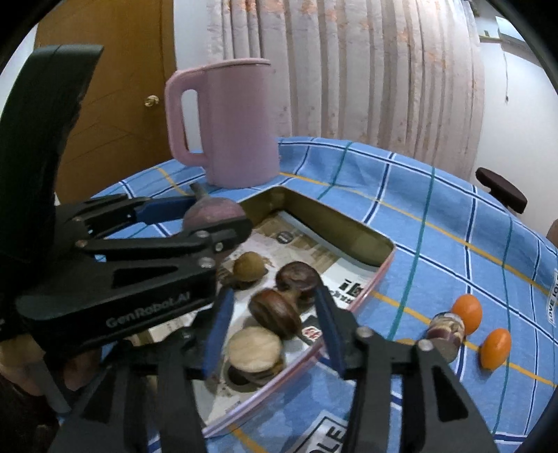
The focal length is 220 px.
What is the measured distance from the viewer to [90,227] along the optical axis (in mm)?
96

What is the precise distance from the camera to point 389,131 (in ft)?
3.44

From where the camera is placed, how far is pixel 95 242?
70 millimetres

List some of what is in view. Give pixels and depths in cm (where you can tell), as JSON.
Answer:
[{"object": "dark brown fruit", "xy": [276, 312], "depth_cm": 12.3}, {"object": "striped brown fruit", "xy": [445, 333]}, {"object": "tray", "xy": [335, 223], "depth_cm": 20.1}]

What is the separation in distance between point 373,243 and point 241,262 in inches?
4.61

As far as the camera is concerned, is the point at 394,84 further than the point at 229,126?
Yes

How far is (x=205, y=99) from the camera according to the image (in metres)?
0.27

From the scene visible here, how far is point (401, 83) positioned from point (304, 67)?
24.58 inches

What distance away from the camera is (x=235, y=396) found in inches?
4.45

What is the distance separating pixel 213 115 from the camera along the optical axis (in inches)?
10.95

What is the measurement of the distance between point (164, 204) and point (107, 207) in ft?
0.14

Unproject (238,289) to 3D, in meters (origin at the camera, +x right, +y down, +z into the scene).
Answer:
(-0.030, 0.045, 0.185)

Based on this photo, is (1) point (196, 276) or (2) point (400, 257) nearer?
(1) point (196, 276)

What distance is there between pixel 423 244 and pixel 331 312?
0.21 metres

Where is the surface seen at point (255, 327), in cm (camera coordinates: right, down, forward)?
(-1.1, 5.6, 12.6)

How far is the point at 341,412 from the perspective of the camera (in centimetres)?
9.9

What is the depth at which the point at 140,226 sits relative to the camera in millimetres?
267

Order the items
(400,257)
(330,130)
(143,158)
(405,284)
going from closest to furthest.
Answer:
(405,284) < (400,257) < (143,158) < (330,130)
